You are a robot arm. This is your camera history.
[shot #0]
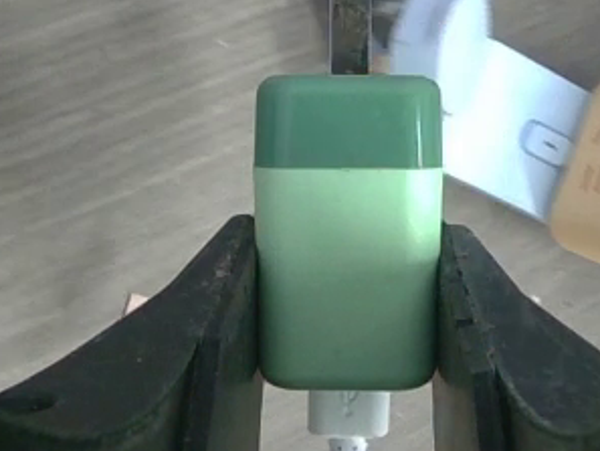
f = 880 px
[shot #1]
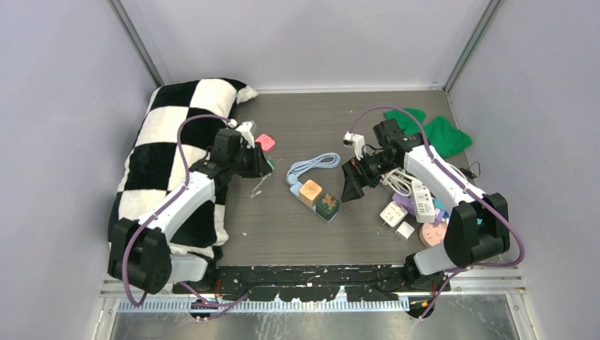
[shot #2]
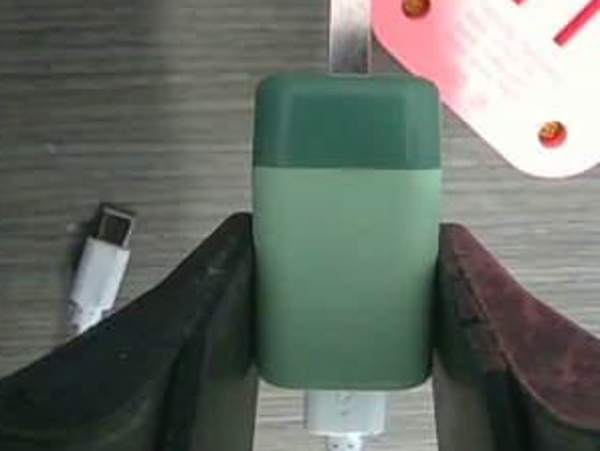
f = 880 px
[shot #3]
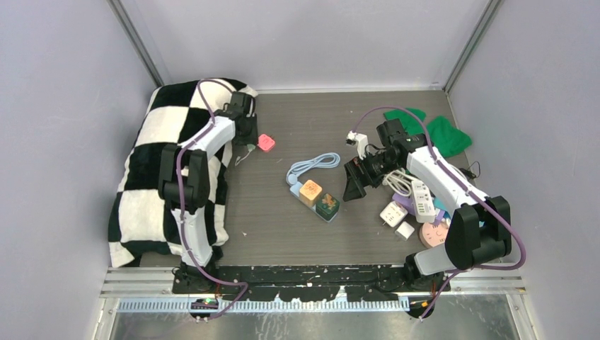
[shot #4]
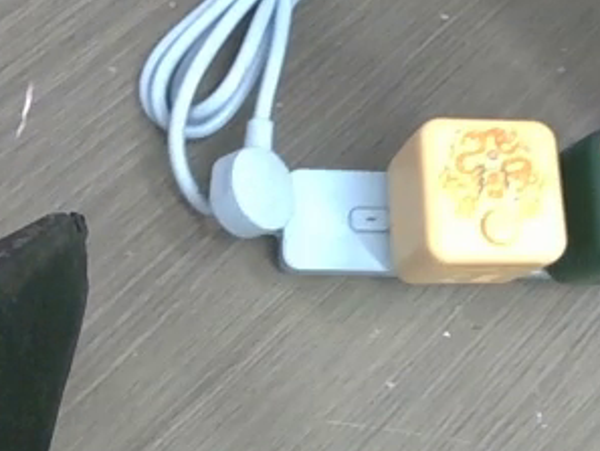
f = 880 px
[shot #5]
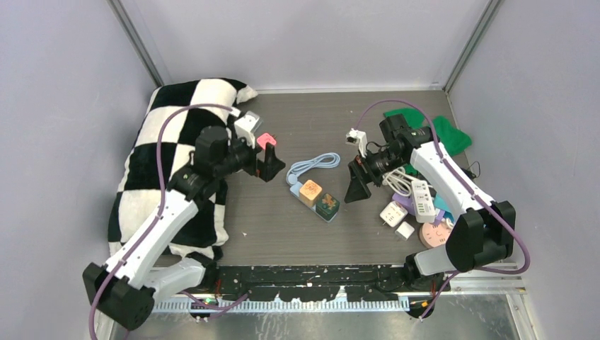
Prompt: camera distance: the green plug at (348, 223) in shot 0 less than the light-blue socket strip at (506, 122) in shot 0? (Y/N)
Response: Y

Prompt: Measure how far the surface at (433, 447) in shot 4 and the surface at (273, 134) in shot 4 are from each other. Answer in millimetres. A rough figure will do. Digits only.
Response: 158

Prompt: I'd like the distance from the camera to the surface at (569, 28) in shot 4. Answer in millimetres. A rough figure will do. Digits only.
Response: 441

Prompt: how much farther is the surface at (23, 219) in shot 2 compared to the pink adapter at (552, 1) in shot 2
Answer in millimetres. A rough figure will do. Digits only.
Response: 36

